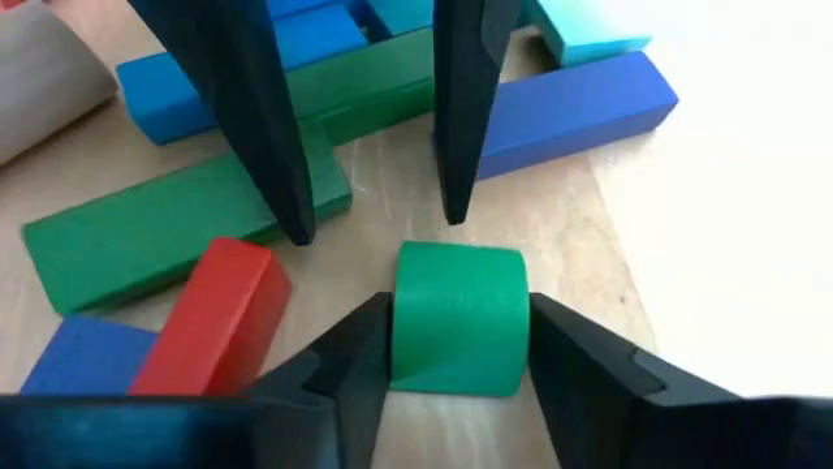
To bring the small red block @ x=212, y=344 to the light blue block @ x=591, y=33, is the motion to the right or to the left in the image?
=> right
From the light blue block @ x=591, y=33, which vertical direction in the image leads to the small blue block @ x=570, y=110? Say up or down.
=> down
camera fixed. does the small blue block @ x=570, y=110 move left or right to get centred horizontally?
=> left
